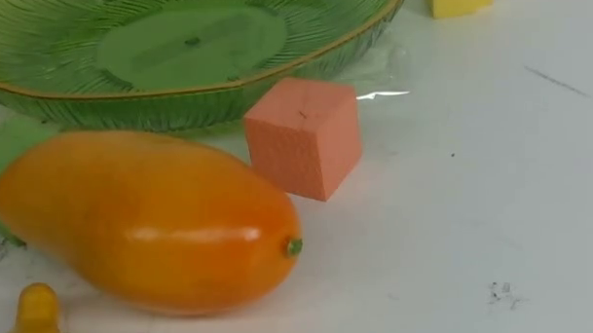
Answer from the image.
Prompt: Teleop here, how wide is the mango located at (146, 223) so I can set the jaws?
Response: ~2.4in

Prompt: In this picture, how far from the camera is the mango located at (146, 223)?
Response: ~11.3in

